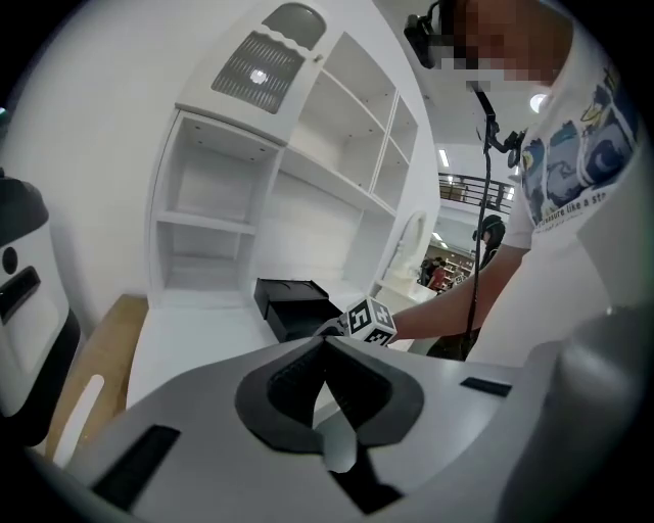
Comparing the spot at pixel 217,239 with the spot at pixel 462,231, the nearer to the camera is the spot at pixel 217,239.
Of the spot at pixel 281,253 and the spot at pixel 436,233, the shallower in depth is the spot at pixel 281,253.
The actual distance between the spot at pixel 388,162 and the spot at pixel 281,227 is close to 715 mm.
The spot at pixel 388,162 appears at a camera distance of 770 mm.
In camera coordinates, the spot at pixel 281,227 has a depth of 690 mm.
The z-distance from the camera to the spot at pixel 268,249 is 689 mm.
